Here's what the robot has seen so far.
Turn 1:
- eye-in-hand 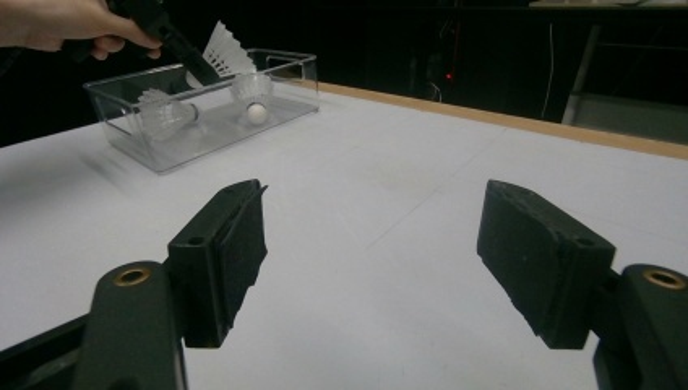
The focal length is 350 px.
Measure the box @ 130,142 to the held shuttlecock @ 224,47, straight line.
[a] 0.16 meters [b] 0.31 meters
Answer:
[a] 0.16 meters
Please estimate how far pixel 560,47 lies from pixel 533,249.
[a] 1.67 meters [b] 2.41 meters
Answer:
[a] 1.67 meters
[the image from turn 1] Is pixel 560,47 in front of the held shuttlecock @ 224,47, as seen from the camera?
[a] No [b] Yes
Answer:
[a] No
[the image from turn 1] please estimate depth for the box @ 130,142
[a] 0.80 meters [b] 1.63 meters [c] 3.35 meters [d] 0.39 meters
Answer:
[d] 0.39 meters
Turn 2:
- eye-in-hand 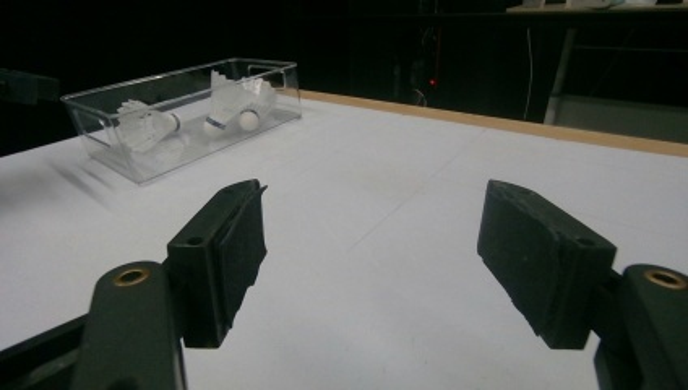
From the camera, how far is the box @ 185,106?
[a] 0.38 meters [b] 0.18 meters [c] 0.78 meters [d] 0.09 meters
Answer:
[a] 0.38 meters
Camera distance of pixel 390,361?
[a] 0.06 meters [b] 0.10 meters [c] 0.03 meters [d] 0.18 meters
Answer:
[d] 0.18 meters
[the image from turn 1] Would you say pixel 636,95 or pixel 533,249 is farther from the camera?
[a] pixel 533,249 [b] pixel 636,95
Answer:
[b] pixel 636,95
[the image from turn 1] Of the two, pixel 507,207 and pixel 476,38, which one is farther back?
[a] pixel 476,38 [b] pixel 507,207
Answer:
[a] pixel 476,38
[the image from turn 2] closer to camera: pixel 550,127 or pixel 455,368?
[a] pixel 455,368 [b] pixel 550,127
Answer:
[a] pixel 455,368
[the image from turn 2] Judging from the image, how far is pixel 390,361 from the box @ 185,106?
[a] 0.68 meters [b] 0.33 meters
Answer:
[b] 0.33 meters
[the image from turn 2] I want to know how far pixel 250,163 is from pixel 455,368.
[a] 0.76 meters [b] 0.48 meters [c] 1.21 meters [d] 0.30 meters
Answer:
[d] 0.30 meters
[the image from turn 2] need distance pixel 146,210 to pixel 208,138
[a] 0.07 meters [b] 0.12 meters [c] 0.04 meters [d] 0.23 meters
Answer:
[b] 0.12 meters
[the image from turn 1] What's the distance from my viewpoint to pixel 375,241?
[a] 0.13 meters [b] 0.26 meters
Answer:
[b] 0.26 meters
